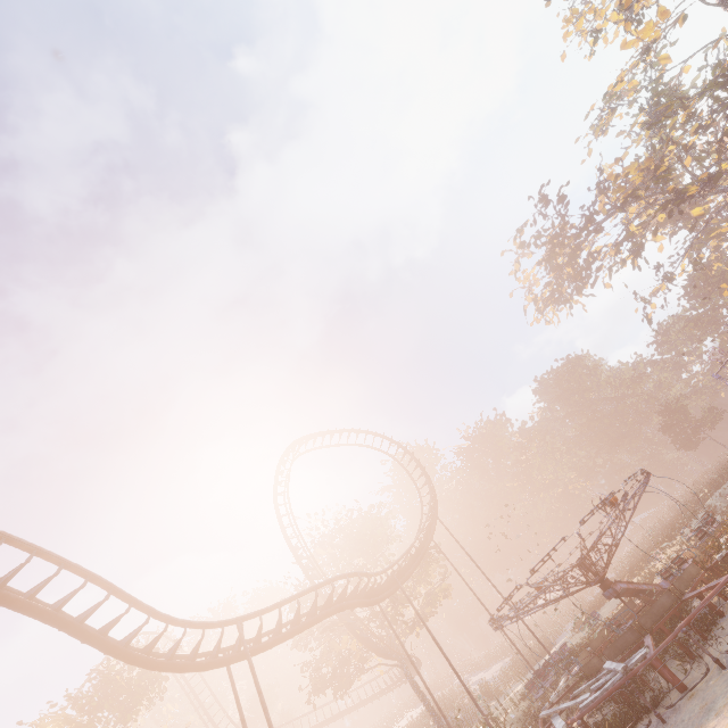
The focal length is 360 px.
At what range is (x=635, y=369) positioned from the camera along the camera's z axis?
6047cm

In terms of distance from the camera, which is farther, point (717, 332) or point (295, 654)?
point (295, 654)

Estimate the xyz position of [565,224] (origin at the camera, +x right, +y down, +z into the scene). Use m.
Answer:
(17.50, -12.08, 31.55)

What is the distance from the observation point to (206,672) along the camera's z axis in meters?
60.1

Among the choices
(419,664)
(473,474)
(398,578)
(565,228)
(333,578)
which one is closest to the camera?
(333,578)

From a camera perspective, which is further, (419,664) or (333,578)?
(419,664)

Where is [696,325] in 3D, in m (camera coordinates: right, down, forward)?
(50.04, -5.73, 54.75)

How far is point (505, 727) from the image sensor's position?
2044 cm

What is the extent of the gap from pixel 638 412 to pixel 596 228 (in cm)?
3782

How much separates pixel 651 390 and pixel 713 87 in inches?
2011

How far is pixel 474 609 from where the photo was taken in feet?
221

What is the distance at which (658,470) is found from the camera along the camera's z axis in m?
66.4

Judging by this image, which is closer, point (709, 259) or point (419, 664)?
point (419, 664)

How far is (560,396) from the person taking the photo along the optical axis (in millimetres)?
67188

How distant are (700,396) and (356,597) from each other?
235 ft

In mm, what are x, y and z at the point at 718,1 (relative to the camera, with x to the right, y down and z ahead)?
(28823, -29471, 29609)

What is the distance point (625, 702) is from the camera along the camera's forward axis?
12562mm

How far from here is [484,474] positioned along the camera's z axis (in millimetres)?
77000

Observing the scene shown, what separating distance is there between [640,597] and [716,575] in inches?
160

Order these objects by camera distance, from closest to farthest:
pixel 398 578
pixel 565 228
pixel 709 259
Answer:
pixel 398 578, pixel 565 228, pixel 709 259

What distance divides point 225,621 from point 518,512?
79.0 meters

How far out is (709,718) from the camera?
25.3 feet

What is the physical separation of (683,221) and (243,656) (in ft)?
230
